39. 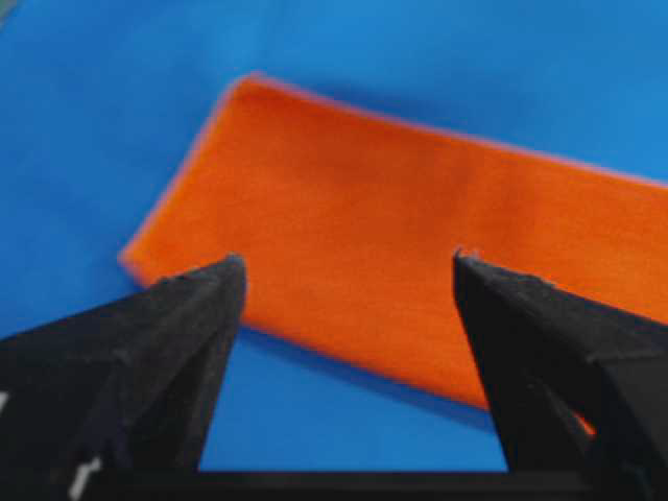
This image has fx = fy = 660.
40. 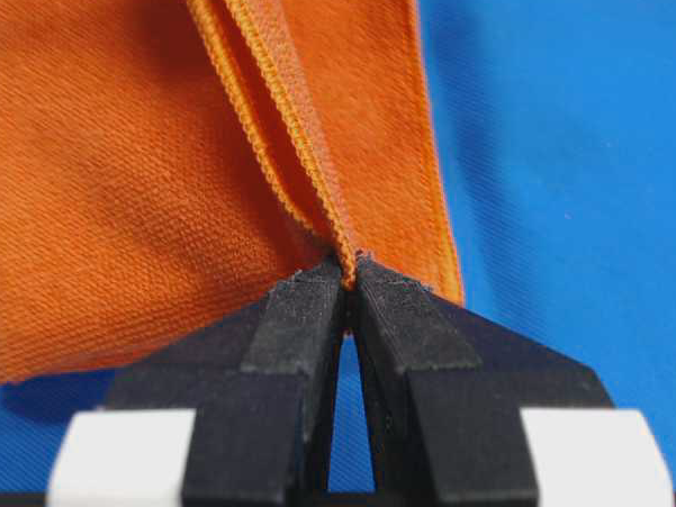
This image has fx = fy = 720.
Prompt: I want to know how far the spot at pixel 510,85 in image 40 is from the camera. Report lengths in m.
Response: 0.237 metres

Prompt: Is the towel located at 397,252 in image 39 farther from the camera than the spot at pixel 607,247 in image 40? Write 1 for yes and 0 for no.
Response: 1

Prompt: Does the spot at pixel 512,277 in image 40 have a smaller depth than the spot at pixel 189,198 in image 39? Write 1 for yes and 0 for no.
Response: 1

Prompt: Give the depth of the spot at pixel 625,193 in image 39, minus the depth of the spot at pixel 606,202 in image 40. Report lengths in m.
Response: 0.121 metres

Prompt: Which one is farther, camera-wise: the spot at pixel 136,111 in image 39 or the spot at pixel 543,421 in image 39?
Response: The spot at pixel 136,111 in image 39

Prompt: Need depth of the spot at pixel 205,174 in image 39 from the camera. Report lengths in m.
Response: 0.358 metres

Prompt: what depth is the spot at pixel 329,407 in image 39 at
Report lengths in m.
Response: 0.294 metres

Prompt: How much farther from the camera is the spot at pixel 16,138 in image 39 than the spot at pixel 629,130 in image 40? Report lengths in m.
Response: 0.138 metres

